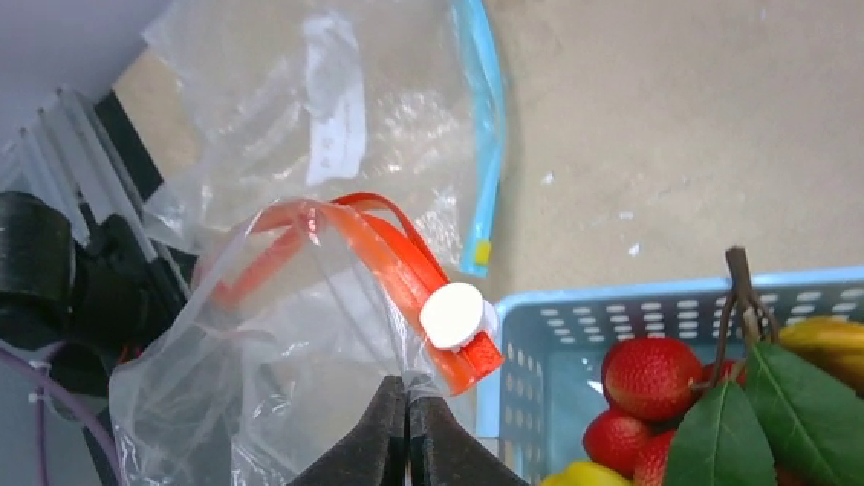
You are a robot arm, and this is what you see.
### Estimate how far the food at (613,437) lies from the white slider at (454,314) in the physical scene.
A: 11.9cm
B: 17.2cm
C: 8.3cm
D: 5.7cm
B: 17.2cm

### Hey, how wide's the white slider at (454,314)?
1.5cm

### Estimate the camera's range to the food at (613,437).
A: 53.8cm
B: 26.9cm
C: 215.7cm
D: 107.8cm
B: 26.9cm

